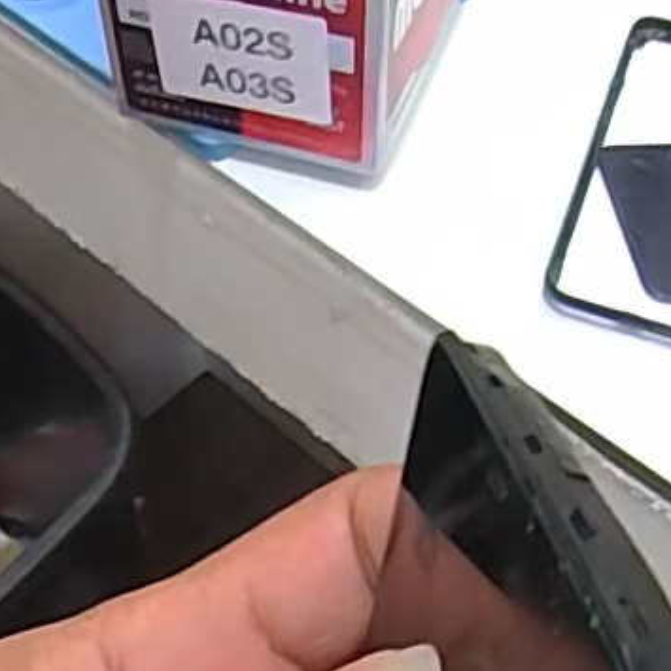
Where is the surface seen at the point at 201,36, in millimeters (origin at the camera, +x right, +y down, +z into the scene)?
(-42, -93, 326)

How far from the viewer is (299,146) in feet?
1.137

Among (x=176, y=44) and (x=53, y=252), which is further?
(x=53, y=252)

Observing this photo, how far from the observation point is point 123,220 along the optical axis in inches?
17.63

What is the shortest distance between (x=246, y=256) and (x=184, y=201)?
31mm

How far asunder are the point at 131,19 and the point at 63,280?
1.765 feet

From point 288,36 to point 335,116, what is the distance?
3.0cm

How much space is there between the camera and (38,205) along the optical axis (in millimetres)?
513

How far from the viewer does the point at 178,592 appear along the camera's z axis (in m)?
0.147

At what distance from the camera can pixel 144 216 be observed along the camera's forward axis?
43.0cm

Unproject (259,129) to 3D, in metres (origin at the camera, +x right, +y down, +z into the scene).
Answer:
(-0.025, -0.068, 0.348)

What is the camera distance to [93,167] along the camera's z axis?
0.436 m

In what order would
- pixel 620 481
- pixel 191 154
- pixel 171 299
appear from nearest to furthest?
pixel 620 481 → pixel 191 154 → pixel 171 299

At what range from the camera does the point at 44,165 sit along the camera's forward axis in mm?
479

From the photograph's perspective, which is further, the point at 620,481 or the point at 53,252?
the point at 53,252

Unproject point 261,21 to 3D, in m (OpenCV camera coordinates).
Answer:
(-0.022, -0.094, 0.313)

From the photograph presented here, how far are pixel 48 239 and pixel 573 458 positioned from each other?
0.612 m

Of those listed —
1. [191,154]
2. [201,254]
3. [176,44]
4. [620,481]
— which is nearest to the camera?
[620,481]

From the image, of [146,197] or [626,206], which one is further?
[146,197]

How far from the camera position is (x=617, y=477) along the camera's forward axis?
0.291 m

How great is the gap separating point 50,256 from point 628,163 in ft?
1.901

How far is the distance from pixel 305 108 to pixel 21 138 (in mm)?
201

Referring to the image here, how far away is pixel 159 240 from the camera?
43.0 cm
